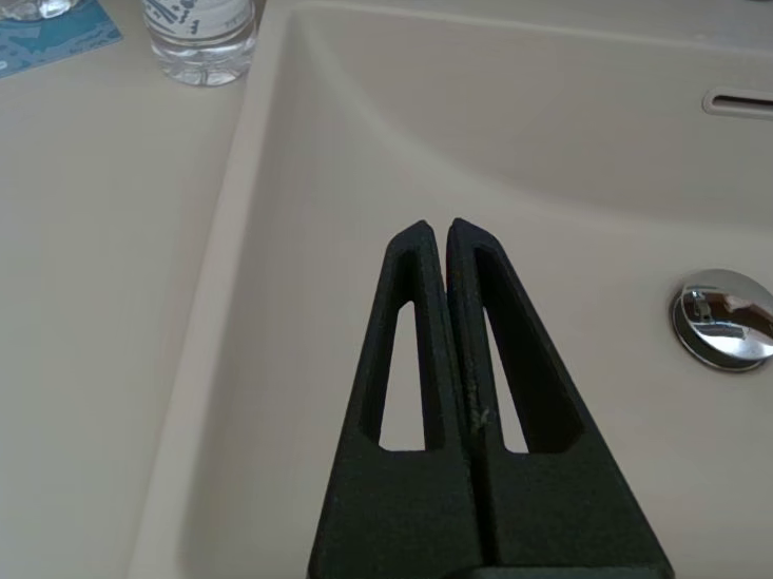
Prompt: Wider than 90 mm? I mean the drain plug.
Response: no

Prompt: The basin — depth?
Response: 450 mm

